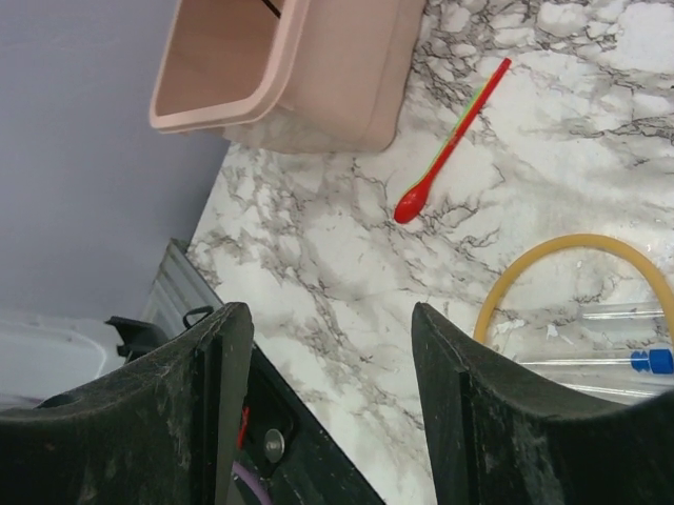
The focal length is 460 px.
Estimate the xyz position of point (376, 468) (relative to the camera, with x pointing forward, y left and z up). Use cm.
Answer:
(35.0, -3.0, -16.7)

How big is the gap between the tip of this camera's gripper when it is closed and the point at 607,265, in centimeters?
19.4

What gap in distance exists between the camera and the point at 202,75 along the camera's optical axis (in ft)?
1.498

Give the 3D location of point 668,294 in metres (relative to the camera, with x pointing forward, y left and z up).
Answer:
(0.222, -0.165, -0.021)

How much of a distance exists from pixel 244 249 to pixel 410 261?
24.6 centimetres

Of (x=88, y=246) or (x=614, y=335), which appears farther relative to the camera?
(x=88, y=246)

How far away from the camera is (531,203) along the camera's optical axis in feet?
0.986

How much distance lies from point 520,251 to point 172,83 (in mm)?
351

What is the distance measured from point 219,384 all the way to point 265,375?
0.371 meters

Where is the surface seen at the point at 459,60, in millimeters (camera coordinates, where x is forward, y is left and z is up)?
(366, -99, 155)

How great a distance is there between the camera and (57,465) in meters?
0.053

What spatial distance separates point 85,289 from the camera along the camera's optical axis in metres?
0.650

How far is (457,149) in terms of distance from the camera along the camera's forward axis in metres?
0.351

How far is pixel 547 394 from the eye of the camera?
73 millimetres

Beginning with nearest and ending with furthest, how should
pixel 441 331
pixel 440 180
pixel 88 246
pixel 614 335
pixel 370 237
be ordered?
pixel 441 331, pixel 614 335, pixel 440 180, pixel 370 237, pixel 88 246

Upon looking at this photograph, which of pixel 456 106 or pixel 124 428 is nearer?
pixel 124 428

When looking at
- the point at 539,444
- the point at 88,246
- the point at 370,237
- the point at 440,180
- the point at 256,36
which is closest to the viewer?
the point at 539,444

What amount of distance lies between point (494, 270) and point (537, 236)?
37mm

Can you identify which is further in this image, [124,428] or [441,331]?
[441,331]

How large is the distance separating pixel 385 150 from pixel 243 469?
0.340 metres

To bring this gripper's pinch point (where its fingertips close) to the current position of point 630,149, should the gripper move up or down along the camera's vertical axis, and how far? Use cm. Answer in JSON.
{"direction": "up", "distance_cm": 8.0}

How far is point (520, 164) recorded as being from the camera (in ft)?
1.020

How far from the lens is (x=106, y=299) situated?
675mm

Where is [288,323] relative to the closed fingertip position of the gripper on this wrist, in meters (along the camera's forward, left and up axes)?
(0.310, 0.047, -0.051)

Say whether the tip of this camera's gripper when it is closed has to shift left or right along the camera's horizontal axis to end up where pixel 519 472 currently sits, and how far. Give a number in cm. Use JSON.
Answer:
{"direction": "right", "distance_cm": 2.5}

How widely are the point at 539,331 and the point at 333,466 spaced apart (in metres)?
0.209

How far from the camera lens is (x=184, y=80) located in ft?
1.463
